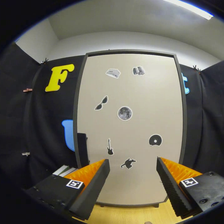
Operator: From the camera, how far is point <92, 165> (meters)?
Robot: around 0.122 meters
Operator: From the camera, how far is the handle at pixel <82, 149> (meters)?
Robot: around 0.261 meters
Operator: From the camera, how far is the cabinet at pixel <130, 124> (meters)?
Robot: around 0.264 meters
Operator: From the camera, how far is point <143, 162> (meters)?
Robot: around 0.243 meters
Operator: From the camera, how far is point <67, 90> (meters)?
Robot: around 0.795 meters
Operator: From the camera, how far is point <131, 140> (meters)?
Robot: around 0.258 meters
